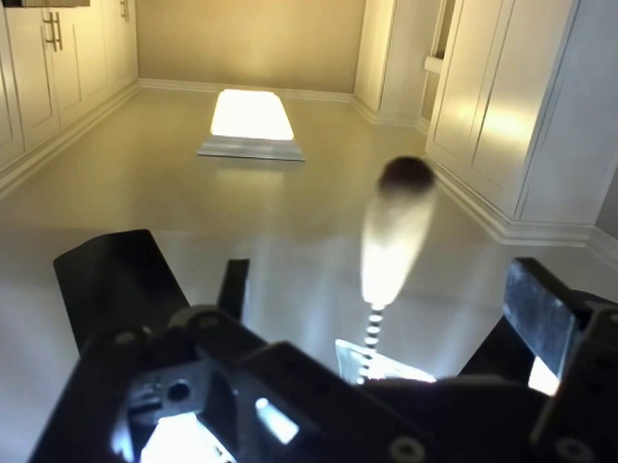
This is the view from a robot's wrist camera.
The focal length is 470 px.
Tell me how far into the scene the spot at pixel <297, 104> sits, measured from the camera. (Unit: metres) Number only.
3.91

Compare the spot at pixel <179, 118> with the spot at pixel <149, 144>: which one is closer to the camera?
spot at pixel <149, 144>

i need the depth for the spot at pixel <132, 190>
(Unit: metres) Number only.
1.82

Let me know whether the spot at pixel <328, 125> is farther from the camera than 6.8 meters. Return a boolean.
False

